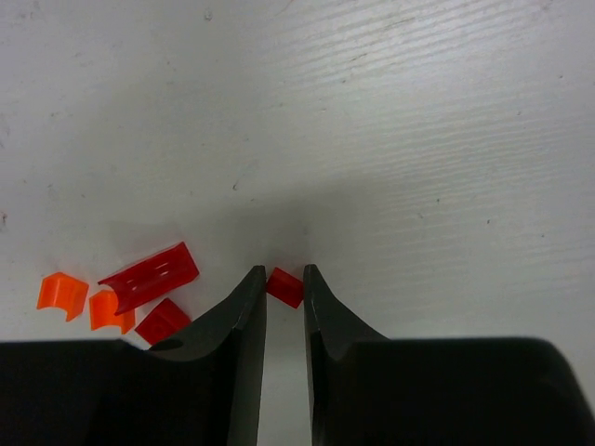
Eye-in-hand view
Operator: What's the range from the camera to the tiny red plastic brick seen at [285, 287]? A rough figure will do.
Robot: 15 cm.
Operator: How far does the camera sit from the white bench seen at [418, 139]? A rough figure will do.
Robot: 14 cm.
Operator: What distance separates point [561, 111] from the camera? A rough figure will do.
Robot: 13 cm.
